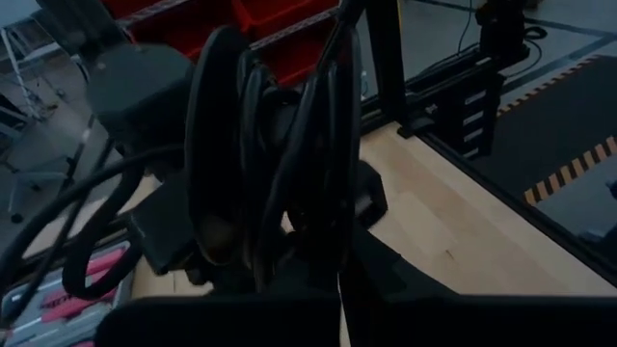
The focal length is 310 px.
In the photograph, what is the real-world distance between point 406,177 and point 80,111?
3.966 m

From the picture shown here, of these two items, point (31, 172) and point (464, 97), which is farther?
point (31, 172)

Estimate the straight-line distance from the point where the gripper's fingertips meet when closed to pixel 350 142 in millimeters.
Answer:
37

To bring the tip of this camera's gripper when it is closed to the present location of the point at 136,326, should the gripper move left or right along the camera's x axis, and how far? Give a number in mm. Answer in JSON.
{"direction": "left", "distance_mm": 30}

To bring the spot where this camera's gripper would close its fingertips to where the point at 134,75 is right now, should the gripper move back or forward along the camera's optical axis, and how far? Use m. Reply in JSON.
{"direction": "forward", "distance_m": 0.065}

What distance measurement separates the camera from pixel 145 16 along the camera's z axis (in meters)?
1.362

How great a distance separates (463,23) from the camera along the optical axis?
2.340m

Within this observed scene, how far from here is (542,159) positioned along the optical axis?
4.130 ft

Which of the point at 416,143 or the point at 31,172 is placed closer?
the point at 416,143

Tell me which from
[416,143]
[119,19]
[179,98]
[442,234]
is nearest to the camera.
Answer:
[179,98]

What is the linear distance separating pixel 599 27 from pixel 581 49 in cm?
26.4

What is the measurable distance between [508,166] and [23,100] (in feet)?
14.301

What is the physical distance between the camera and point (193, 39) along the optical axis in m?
1.536

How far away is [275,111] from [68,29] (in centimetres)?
24.2

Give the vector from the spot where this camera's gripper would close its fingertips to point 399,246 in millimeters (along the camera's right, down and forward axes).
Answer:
(93, 63, 254)

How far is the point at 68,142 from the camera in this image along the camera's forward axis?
281.9 cm

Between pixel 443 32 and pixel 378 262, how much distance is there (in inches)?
106.48

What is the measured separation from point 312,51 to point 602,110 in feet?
4.548

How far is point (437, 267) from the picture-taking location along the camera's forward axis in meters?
0.333

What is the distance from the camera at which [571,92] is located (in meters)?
1.488

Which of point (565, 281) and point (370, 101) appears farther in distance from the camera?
point (370, 101)

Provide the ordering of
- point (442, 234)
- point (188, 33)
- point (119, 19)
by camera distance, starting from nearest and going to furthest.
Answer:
point (442, 234), point (119, 19), point (188, 33)

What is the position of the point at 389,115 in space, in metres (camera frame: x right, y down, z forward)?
(0.134, -0.103, 0.529)

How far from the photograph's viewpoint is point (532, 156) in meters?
1.283

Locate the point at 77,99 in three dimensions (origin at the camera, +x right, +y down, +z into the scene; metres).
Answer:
(-2.715, -0.889, 3.597)

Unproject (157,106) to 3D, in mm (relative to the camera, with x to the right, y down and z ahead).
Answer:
(-81, -37, 165)

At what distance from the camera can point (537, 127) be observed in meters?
1.389
